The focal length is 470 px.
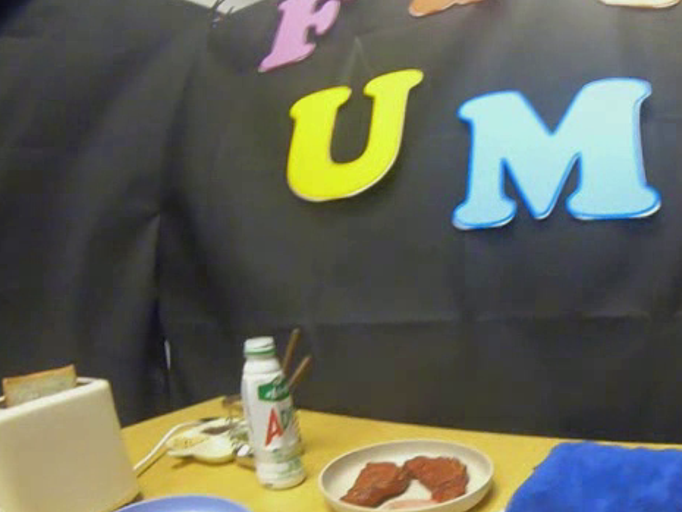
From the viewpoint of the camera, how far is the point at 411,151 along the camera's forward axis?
2.398ft

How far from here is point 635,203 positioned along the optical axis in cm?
50.7

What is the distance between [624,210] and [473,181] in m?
0.22

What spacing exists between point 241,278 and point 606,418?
28.31 inches

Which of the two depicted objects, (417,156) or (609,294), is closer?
(609,294)

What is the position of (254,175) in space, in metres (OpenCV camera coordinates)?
(-0.194, -0.191, 0.958)

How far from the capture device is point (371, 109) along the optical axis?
798 mm

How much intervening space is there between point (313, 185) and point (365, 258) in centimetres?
20.4

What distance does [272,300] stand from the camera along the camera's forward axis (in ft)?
2.87

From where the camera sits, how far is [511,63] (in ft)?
2.01

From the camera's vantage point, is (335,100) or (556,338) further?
(335,100)

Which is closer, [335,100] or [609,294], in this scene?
[609,294]

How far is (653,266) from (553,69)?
34.6 centimetres

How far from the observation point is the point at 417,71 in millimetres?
737

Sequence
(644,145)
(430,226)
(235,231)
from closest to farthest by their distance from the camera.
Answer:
1. (644,145)
2. (430,226)
3. (235,231)

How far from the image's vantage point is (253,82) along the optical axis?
982 millimetres

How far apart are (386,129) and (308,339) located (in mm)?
413

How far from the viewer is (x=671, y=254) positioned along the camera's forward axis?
0.47m

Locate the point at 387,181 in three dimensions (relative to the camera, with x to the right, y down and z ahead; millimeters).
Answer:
(67, -134, 750)

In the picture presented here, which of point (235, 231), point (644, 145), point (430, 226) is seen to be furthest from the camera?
point (235, 231)

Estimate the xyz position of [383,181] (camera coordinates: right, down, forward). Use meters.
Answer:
(0.060, -0.135, 0.756)

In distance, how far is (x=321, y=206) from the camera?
83.0 cm

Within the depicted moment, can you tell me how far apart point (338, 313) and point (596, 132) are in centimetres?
49.6
